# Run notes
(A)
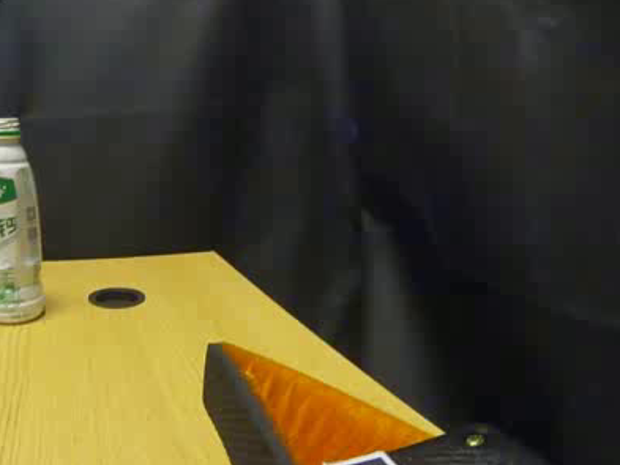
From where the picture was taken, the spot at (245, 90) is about 27 inches away.
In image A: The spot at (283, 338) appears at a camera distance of 15 inches.
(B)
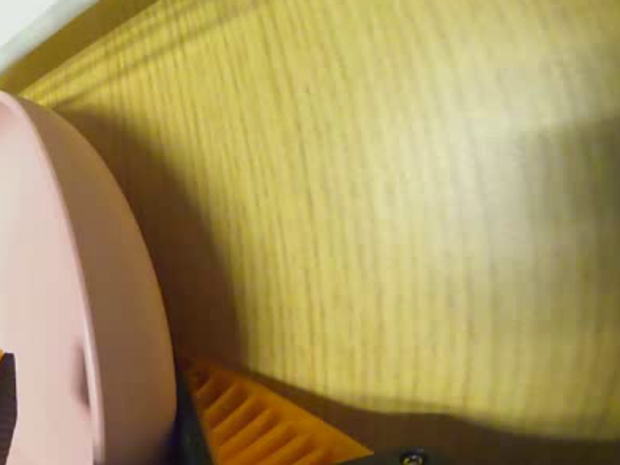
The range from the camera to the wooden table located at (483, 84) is 4 inches.
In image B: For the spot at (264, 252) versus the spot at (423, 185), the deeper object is the spot at (264, 252).
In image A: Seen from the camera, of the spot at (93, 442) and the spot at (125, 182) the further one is the spot at (125, 182).
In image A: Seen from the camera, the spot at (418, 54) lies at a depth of 25 inches.
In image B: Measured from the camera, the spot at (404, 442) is 4 inches away.
